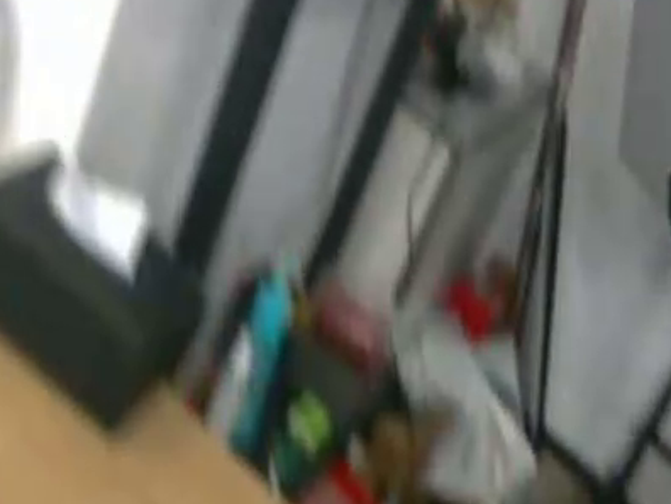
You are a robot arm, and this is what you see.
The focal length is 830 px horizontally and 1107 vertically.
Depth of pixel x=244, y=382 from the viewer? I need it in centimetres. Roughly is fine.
106

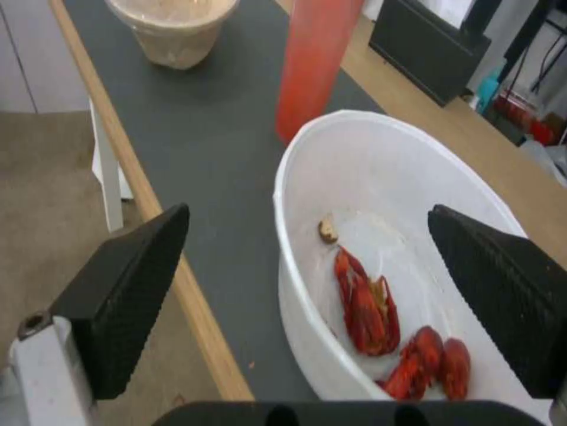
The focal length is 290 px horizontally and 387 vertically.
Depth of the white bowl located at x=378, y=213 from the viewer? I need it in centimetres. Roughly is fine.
32

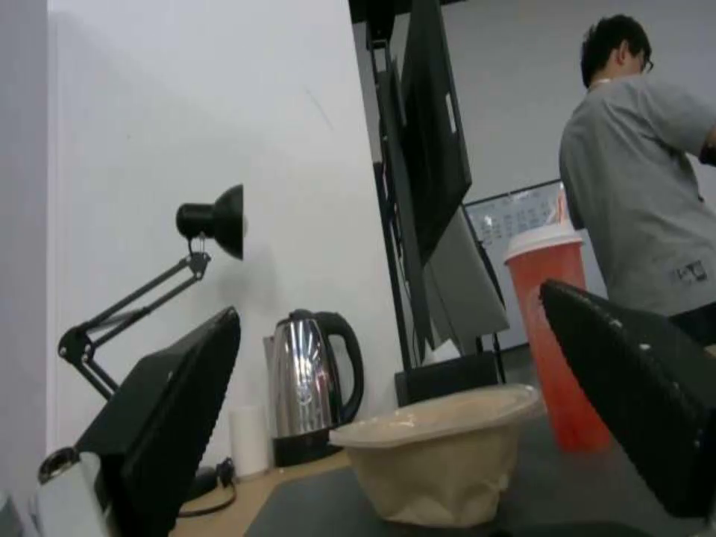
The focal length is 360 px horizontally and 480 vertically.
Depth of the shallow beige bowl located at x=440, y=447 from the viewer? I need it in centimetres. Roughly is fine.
26

